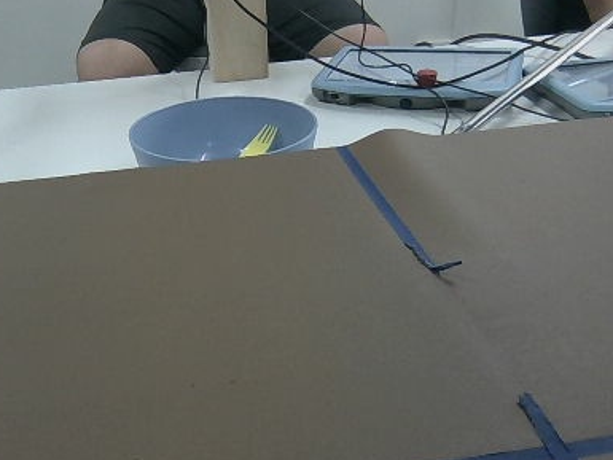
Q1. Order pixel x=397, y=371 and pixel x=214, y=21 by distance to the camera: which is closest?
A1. pixel x=397, y=371

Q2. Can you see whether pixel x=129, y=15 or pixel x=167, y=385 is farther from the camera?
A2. pixel x=129, y=15

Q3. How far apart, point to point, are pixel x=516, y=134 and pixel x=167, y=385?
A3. 45.0 cm

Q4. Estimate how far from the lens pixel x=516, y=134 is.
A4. 71.1 cm

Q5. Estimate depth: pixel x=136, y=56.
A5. 131.9 cm

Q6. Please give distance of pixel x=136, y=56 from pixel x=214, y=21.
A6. 19.8 cm

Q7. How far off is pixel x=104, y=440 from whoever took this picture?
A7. 35.6 cm

